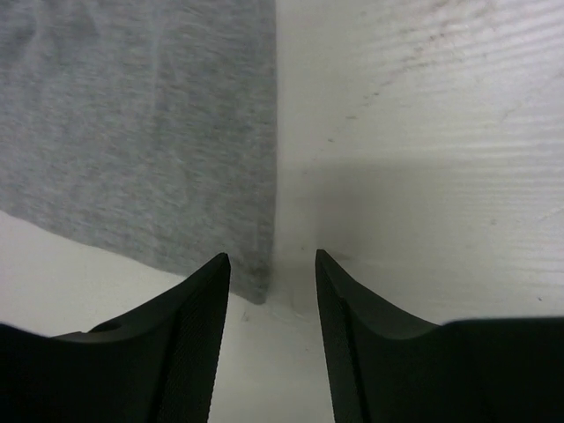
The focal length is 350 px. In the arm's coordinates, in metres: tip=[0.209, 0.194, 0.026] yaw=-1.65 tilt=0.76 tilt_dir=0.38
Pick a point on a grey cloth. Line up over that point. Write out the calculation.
Grey cloth: pixel (137, 103)
Spot straight below the gripper: (282, 252)
Gap right in the image ≈ -0.074 m
Gap up in the image ≈ 0.069 m
Image right, in the arm's axes = (cos(yaw), sin(yaw)) = (cos(-1.65), sin(-1.65)) = (-0.079, -0.997)
Image up, in the arm's axes = (-sin(yaw), cos(yaw)) = (0.997, -0.079)
Move = gap right × image right + gap up × image up = -0.074 × (-0.079, -0.997) + 0.069 × (0.997, -0.079) = (0.075, 0.068) m
New position = tip + move = (0.209, 0.194) + (0.075, 0.068) = (0.284, 0.262) m
Distance to move = √(0.075² + 0.068²) = 0.101 m
Lined up to begin with (within 0.02 m)? 0.101 ≥ 0.02, so no
